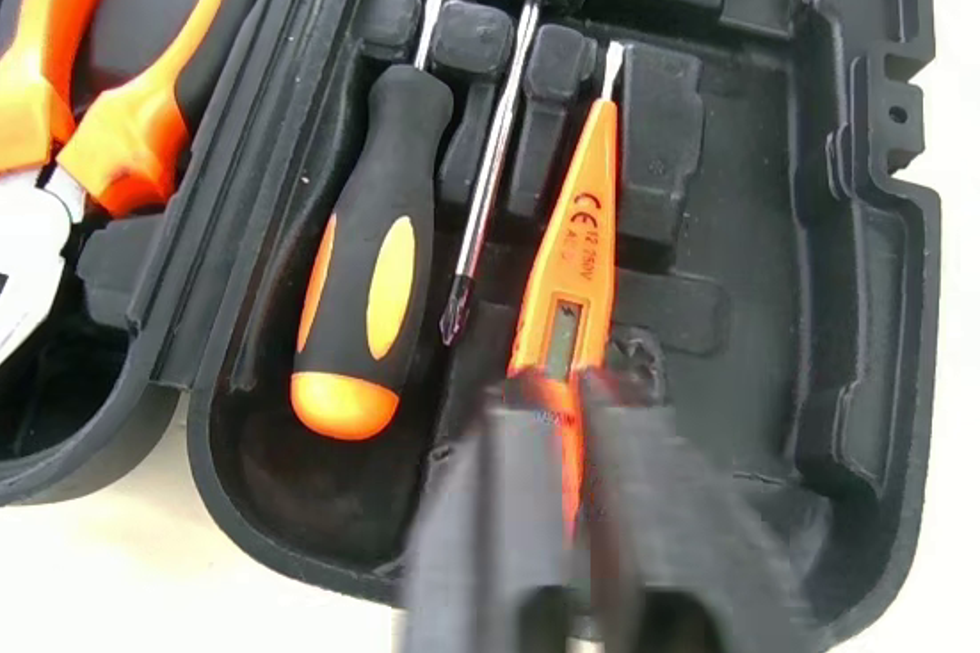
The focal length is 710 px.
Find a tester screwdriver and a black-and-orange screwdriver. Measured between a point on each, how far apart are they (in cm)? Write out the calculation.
Tester screwdriver: at (360, 322), depth ~ 13.6 cm
Black-and-orange screwdriver: at (570, 292), depth ~ 14.0 cm
Offset in the image plane ~ 4.1 cm
Depth offset = 14.0 - 13.6 = 0.4 cm
Straight-line distance = sqrt(offset in the image plane**2 + depth offset**2) = sqrt(4.1**2 + 0.4**2) = 4.1 cm
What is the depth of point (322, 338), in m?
0.136
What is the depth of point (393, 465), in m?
0.141
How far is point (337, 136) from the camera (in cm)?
15.5
